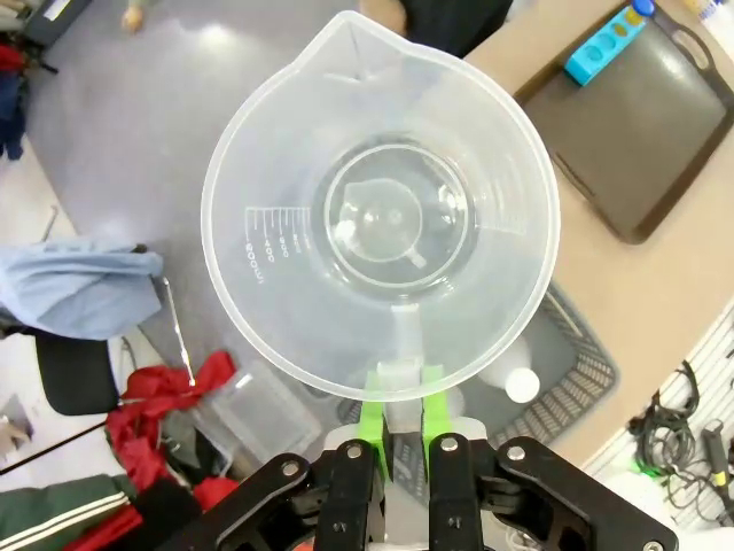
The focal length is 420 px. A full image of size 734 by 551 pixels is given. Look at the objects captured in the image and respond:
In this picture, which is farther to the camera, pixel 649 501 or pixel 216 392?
pixel 216 392

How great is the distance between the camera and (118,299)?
49.34 inches

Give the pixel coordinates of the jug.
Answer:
[384,207]

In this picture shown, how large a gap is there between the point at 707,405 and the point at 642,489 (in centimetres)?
24.2

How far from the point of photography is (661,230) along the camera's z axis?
0.538 metres

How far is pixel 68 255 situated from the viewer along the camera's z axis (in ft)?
3.465

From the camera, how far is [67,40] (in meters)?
1.661

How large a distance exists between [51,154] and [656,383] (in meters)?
2.600

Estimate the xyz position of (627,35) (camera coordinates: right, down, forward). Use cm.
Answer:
(39.1, -37.5, 46.6)

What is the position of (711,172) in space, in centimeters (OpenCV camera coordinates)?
(57.7, -18.5, 51.6)

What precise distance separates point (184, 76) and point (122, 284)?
0.967 metres

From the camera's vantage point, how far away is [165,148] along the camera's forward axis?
1.595 m

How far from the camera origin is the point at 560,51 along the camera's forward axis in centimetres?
53.7

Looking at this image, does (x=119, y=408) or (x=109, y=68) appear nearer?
(x=119, y=408)

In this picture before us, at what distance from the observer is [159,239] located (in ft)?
5.286

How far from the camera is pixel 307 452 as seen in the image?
1512 millimetres

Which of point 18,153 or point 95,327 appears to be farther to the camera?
point 18,153

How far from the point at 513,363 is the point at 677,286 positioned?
32.9 cm
